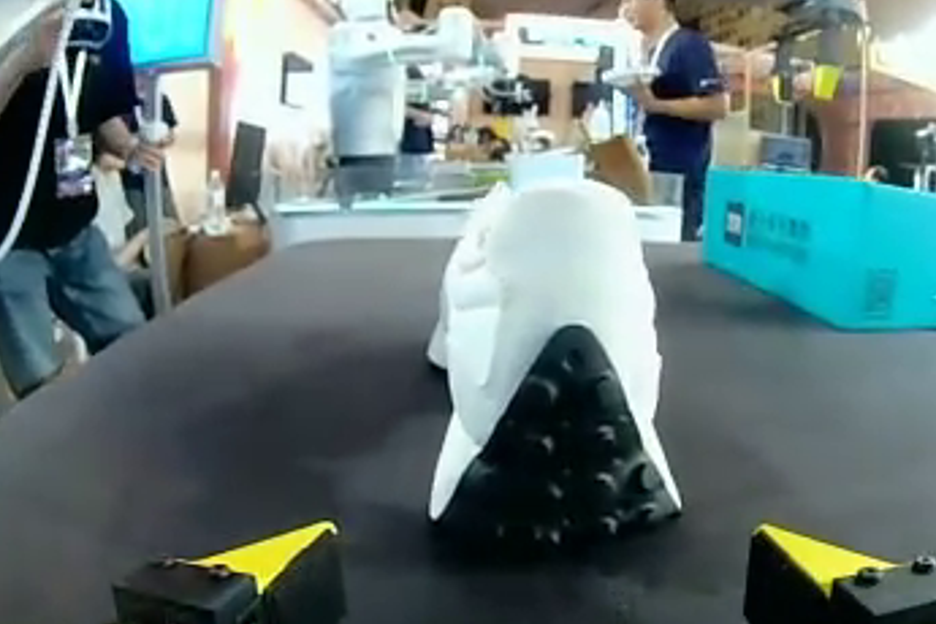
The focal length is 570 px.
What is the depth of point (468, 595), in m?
0.168
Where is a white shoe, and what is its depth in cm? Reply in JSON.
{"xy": [552, 454], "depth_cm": 17.2}
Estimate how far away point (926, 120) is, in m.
4.894
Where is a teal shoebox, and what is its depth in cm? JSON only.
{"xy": [866, 256], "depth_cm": 46.1}
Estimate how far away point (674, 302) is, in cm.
56.1
